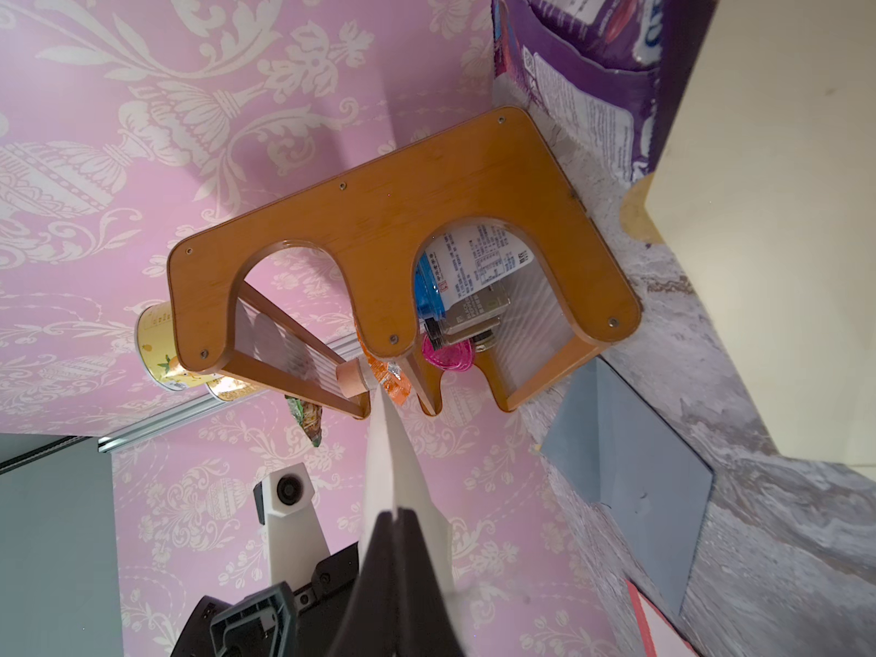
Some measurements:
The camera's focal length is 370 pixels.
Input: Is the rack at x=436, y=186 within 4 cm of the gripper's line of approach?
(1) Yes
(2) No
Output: (2) No
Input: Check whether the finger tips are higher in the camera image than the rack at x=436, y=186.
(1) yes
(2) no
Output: (2) no
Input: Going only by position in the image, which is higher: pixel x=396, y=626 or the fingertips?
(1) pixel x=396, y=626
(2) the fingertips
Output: (2) the fingertips
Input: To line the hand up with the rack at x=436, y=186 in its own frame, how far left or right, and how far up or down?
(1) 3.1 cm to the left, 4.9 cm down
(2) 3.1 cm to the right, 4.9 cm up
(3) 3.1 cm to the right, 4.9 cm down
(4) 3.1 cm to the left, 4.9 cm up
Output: (2) 3.1 cm to the right, 4.9 cm up
